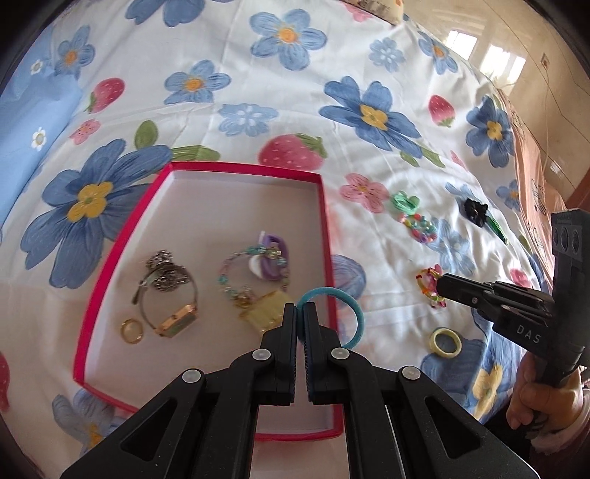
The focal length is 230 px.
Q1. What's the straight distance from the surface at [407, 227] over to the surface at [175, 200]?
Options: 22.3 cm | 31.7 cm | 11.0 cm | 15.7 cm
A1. 31.7 cm

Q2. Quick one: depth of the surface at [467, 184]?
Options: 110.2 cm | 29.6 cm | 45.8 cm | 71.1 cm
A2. 45.8 cm

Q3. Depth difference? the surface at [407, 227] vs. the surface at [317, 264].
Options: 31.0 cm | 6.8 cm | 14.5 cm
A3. 6.8 cm

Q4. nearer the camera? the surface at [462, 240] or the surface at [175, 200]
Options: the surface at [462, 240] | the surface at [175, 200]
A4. the surface at [175, 200]

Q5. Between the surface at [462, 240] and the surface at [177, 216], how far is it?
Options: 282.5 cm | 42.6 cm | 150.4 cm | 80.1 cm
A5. 42.6 cm

